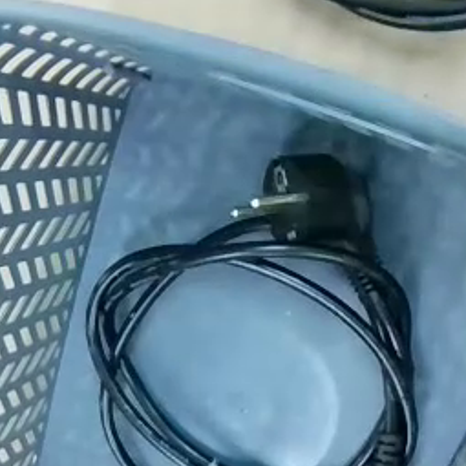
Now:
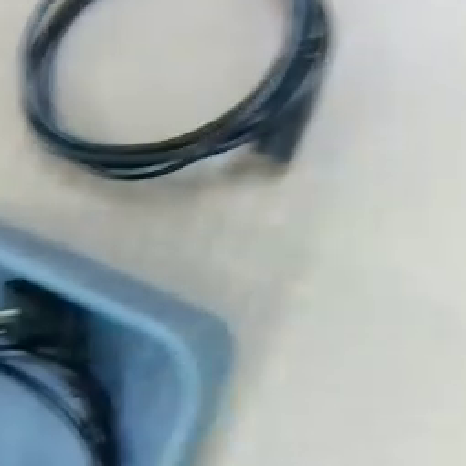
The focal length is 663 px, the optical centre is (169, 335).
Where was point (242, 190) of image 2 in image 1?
out of view
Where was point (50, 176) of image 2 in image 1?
[307, 29]
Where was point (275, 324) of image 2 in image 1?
out of view
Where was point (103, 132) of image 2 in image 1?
out of view
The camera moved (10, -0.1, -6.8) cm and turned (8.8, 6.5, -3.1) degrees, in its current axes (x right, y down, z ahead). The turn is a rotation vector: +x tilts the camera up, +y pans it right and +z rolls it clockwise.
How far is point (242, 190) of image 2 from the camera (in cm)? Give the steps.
Same point in image 1: out of view, so can't triangulate
Depth by eye ≈ 32.7 cm
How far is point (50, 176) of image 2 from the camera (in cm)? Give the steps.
Same point in image 1: (307, 29)
Lens distortion: too large to triangulate
Depth by eye ≈ 35.4 cm
